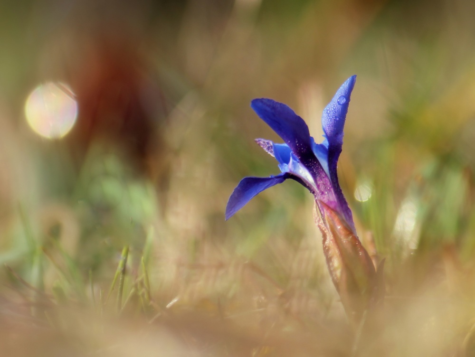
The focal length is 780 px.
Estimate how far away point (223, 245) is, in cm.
14.2
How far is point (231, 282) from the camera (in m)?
0.122
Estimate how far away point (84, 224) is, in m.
0.157
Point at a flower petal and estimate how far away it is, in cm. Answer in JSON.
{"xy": [337, 113], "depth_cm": 10.1}
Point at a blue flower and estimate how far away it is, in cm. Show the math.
Pixel: (302, 155)
Edges: (228, 218), (354, 75)
Apparent size = sqrt((354 - 228)^2 + (218 - 75)^2) = 191 px
Actual size: about 2.5 cm
Distance from the camera = focal length * actual size / apparent size = 780 * 2.5 / 191 = 10.2 cm
